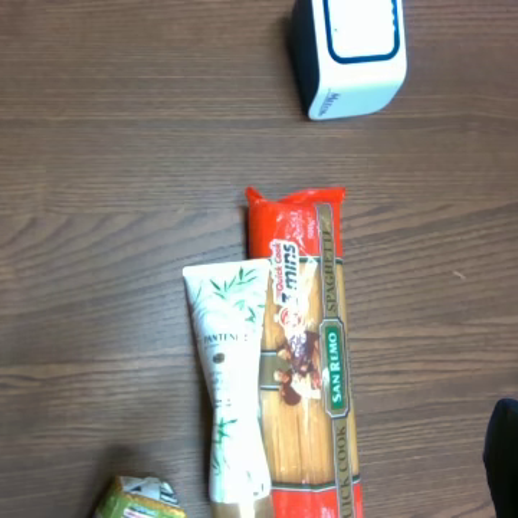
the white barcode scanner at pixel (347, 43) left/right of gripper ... Right
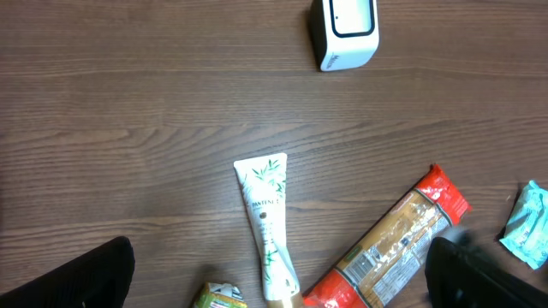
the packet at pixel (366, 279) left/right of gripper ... Right
